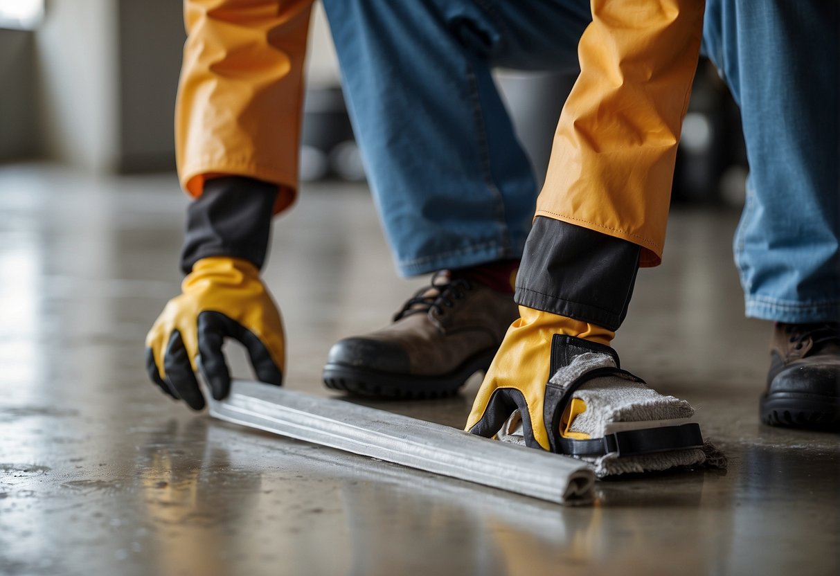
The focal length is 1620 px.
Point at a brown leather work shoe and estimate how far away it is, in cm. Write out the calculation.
Pixel: (426, 343)
Edges: (327, 386), (513, 302)
Size in pixels = sqrt((513 - 327)**2 + (386 - 302)**2) = 204 px
Actual size ~ 22.1 cm
Distance = focal length * actual size / size in pixels = 1620 * 22.1 / 204 = 175.5 cm
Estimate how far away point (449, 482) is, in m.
1.40
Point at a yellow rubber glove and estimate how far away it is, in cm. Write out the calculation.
Pixel: (208, 327)
Edges: (161, 388), (260, 280)
Size in pixels = sqrt((260 - 161)**2 + (388 - 280)**2) = 147 px
Actual size ~ 15.0 cm
Distance = focal length * actual size / size in pixels = 1620 * 15.0 / 147 = 165.3 cm
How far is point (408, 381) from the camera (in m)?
1.72
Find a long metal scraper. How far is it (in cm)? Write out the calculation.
Pixel: (407, 441)
Edges: (209, 401), (592, 488)
Size in pixels = sqrt((592 - 209)**2 + (488 - 401)**2) = 393 px
Actual size ~ 35.1 cm
Distance = focal length * actual size / size in pixels = 1620 * 35.1 / 393 = 144.7 cm
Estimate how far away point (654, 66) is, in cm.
141.3
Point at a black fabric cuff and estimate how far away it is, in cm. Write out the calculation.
Pixel: (577, 273)
Edges: (523, 256), (631, 290)
Size in pixels = sqrt((631 - 523)**2 + (290 - 256)**2) = 113 px
Actual size ~ 9.9 cm
Distance = focal length * actual size / size in pixels = 1620 * 9.9 / 113 = 141.9 cm
